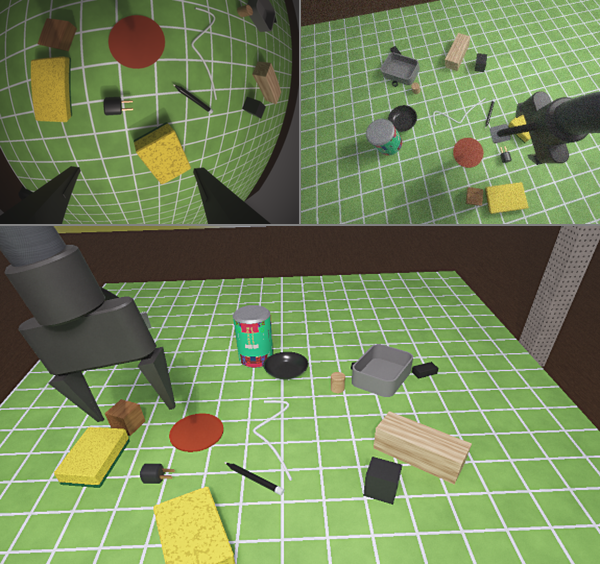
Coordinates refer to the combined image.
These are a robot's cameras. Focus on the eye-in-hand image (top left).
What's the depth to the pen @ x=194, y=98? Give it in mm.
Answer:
233 mm
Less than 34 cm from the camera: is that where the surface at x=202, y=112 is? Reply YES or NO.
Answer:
YES
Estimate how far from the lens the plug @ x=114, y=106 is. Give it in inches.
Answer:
7.4 in
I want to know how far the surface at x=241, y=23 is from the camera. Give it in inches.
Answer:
8.3 in
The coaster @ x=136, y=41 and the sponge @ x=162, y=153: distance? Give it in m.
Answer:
0.190 m
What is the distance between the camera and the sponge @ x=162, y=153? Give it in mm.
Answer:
222 mm
